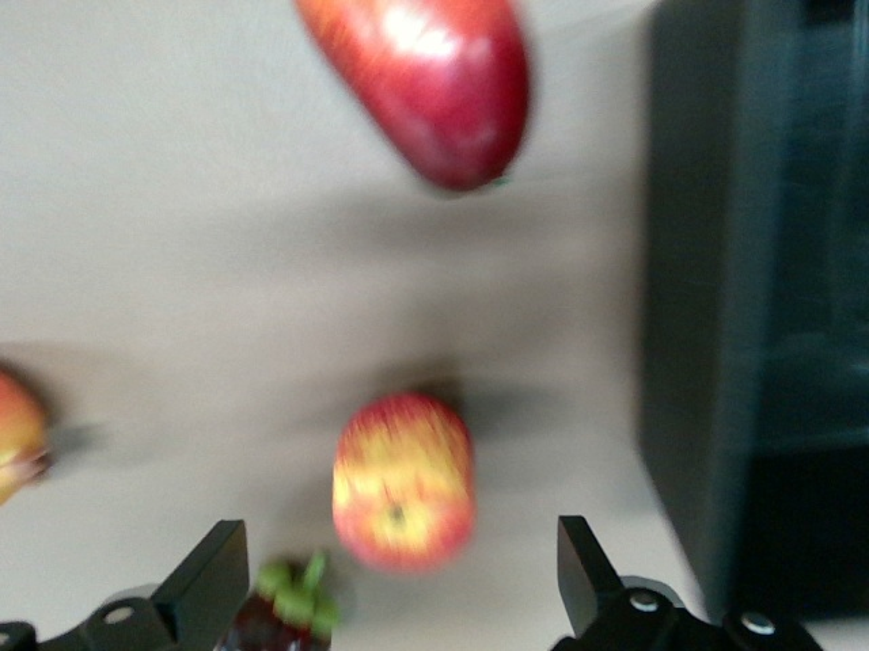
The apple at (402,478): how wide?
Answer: 0.060 meters
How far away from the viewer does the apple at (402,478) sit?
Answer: 0.216 meters
